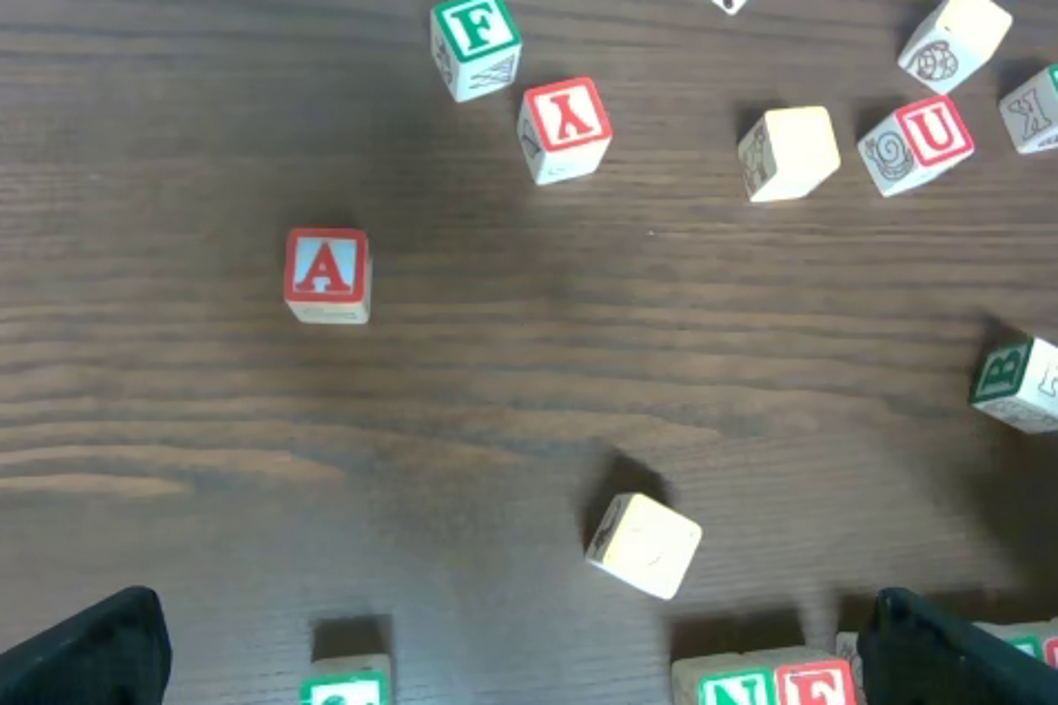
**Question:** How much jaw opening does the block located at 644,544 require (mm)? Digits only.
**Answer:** 36

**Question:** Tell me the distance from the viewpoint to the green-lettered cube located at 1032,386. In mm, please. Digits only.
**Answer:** 301

